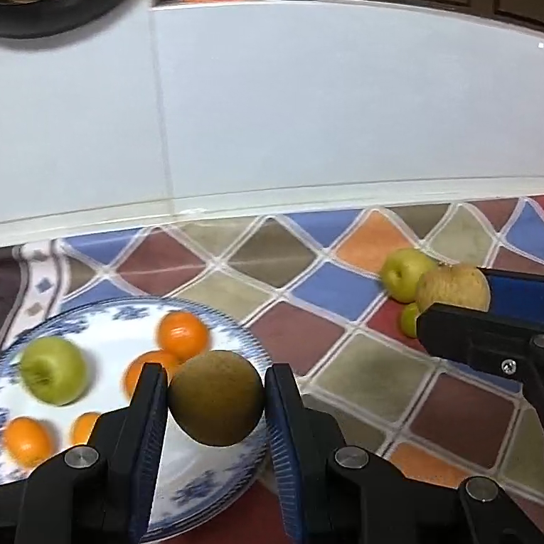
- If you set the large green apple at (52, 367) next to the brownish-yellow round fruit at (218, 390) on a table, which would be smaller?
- the brownish-yellow round fruit
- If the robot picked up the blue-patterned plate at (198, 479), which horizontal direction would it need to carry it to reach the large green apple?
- left
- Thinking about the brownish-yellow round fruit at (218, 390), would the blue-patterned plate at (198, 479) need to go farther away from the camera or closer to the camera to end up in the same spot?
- closer
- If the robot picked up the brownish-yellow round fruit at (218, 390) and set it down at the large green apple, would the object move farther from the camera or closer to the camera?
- farther
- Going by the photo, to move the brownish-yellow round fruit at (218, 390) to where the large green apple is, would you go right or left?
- left
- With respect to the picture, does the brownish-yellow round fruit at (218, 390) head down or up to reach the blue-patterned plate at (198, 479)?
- down
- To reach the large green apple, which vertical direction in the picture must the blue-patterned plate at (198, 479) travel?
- up
